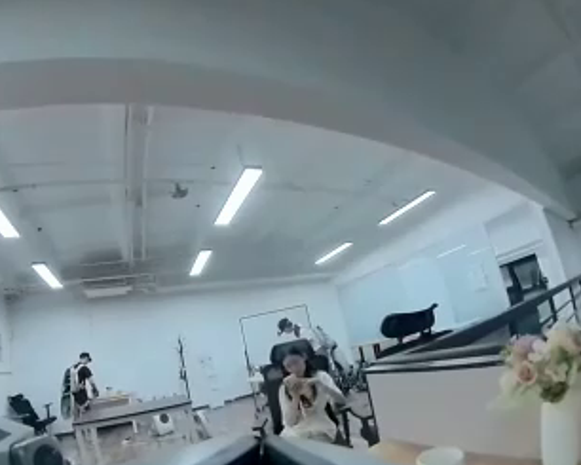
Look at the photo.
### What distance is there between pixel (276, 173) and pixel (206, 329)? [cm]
roughly 328 cm

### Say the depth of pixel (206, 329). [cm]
roughly 518 cm

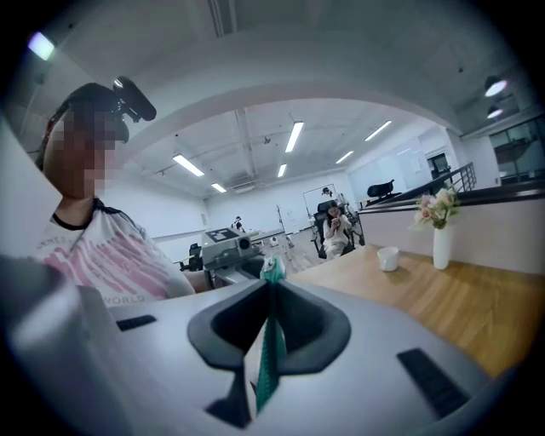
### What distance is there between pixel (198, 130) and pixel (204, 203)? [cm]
roughly 380 cm

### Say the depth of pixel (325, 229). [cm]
roughly 180 cm

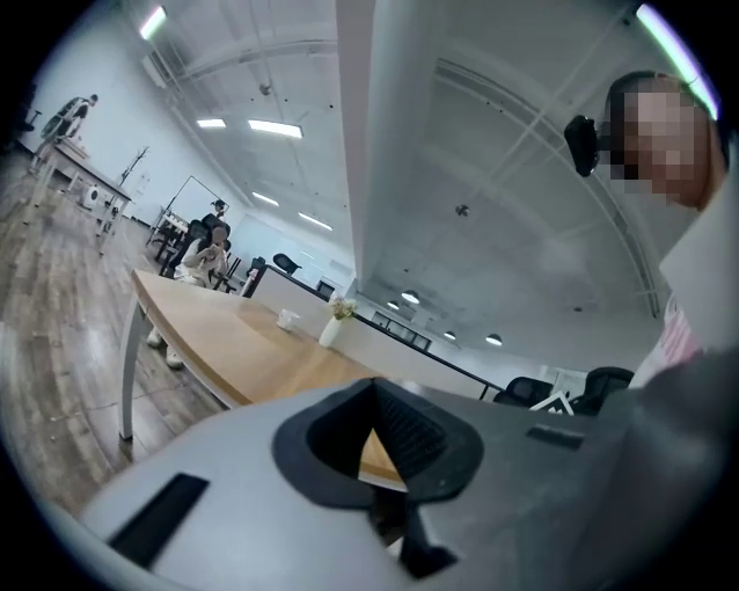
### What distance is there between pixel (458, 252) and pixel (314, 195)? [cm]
roughly 391 cm

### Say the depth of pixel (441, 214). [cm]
roughly 305 cm

